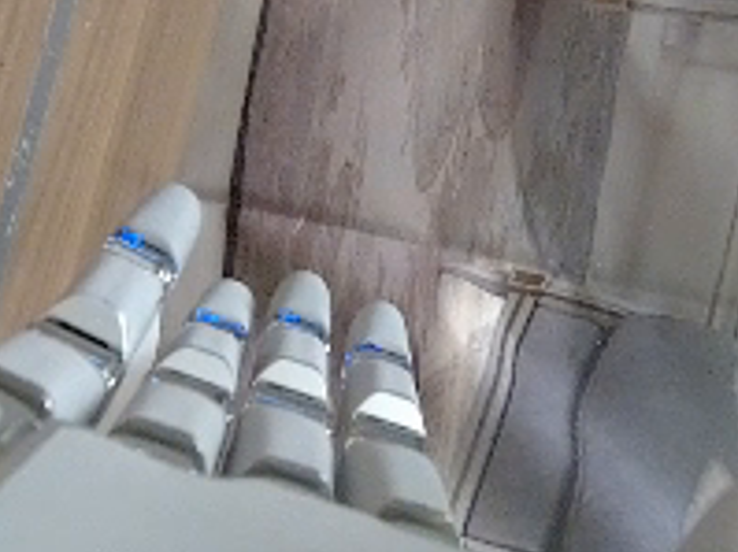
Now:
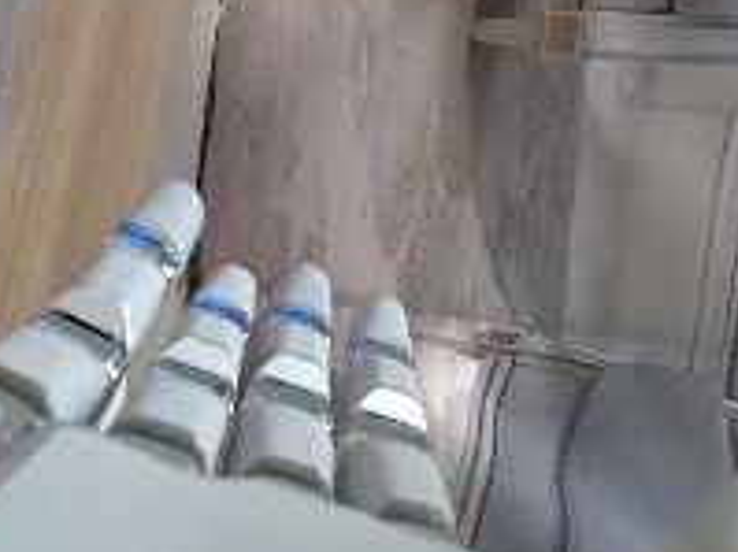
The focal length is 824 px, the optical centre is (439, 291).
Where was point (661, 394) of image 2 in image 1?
[679, 346]
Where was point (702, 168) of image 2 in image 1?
[737, 126]
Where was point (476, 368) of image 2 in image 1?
[499, 306]
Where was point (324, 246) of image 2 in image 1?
[361, 174]
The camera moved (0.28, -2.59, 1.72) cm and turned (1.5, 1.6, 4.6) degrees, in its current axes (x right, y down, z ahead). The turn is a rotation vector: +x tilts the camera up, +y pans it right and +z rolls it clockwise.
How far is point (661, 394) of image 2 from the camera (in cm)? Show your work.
In image 1: (679, 346)
Lens distortion: small, but non-square pixels can throw off triangulation
Estimated depth ≈ 53.3 cm
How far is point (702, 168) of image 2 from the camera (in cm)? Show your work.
In image 1: (737, 126)
Lens distortion: small, but non-square pixels can throw off triangulation
Estimated depth ≈ 50.6 cm
